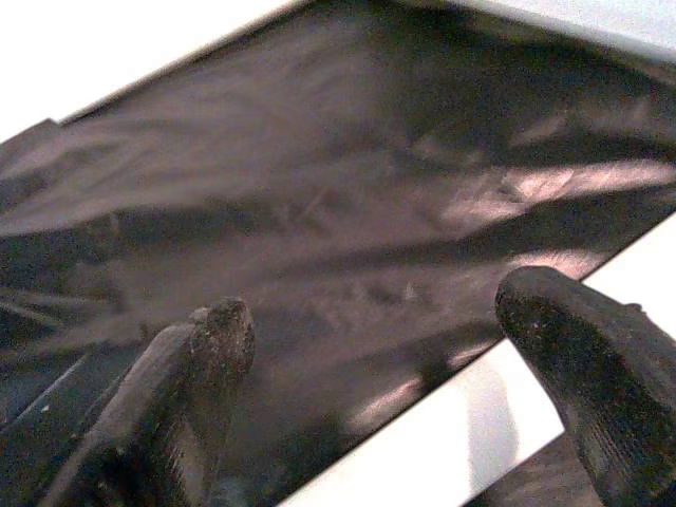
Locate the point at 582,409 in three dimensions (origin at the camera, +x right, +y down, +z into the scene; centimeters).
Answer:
(4.3, 2.7, 7.5)

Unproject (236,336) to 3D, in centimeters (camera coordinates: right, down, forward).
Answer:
(-2.3, 1.8, 9.3)

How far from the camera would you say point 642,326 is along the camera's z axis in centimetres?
6.7

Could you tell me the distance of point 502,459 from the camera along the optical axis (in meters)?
0.144

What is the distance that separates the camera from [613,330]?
68mm

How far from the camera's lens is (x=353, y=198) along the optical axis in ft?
0.821

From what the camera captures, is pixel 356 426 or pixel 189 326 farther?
pixel 356 426

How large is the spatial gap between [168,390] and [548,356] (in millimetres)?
71

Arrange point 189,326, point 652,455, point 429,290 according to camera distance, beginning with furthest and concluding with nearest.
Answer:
point 429,290 → point 189,326 → point 652,455

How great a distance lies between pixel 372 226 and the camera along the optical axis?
23.2 centimetres

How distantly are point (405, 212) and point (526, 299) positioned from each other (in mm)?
146

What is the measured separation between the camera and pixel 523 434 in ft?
0.479

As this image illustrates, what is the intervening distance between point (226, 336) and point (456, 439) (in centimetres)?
10.4

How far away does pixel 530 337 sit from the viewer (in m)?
0.091

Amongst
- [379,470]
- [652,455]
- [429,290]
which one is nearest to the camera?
[652,455]

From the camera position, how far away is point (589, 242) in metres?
0.183

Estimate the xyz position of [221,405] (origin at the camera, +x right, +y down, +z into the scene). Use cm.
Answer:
(-2.3, 2.9, 8.3)

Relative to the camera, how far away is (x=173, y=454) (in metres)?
0.064

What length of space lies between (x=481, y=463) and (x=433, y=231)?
0.110 meters

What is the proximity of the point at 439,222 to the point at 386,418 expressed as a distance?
4.05 inches

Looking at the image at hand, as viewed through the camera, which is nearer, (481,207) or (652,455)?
(652,455)

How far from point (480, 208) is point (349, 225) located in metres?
0.070

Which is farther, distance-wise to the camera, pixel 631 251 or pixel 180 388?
pixel 631 251
